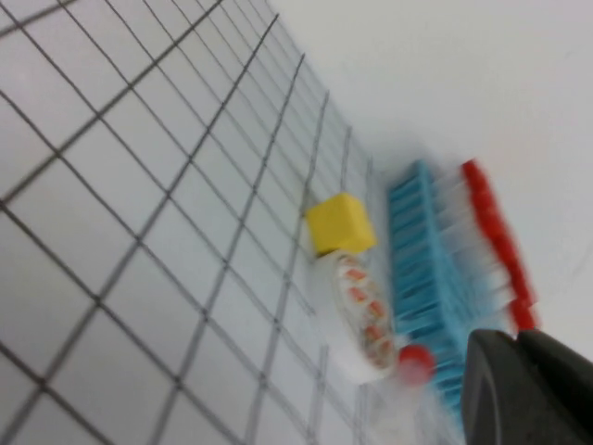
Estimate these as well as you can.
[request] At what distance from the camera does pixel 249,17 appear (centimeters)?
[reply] 50 cm.
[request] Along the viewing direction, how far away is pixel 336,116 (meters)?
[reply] 0.61 m.
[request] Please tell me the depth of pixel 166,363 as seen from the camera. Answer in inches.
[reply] 9 in.
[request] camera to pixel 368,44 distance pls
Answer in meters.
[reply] 0.59 m.
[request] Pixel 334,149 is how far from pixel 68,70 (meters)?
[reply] 0.34 m.
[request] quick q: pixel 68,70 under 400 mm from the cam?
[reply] Yes.
